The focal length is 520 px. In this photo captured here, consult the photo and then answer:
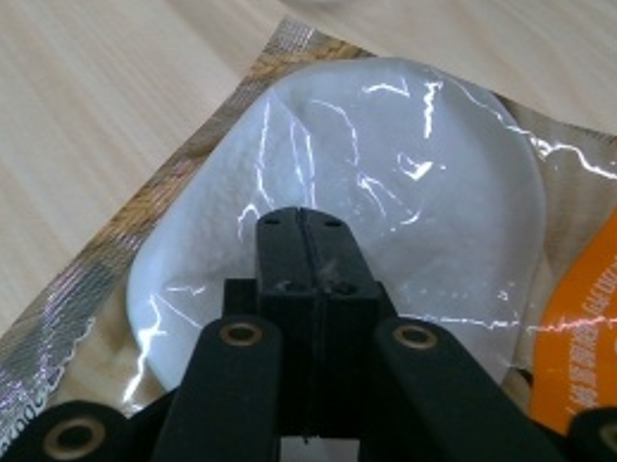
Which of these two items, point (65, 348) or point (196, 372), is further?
point (65, 348)

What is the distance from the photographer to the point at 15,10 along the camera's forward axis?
159 millimetres

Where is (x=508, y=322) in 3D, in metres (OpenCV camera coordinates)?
(0.041, 0.019, 0.114)

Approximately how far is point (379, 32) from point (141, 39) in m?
0.078

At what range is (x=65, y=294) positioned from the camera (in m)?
0.126

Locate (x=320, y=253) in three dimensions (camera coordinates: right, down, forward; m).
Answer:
(0.002, 0.004, 0.087)

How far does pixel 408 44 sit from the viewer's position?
17.2cm

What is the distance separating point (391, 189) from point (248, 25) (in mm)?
82

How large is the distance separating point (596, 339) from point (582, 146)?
53mm

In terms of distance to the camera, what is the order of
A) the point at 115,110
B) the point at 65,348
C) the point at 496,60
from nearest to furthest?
the point at 65,348 < the point at 115,110 < the point at 496,60

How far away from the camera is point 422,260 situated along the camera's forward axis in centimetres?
11.8

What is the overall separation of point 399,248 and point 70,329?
0.076 m

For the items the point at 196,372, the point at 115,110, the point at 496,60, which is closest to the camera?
the point at 196,372

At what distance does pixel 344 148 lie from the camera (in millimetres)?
127

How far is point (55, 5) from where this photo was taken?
0.532 ft

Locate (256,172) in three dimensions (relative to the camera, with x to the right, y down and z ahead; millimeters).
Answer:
(-13, -14, 122)

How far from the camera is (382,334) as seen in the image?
0.236ft

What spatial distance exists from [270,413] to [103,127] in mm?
118

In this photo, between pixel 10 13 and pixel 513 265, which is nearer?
pixel 513 265

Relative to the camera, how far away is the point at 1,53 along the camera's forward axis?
5.99 inches

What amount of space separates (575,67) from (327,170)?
0.339 feet

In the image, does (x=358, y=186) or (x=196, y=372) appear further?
(x=358, y=186)

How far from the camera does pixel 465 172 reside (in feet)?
0.409
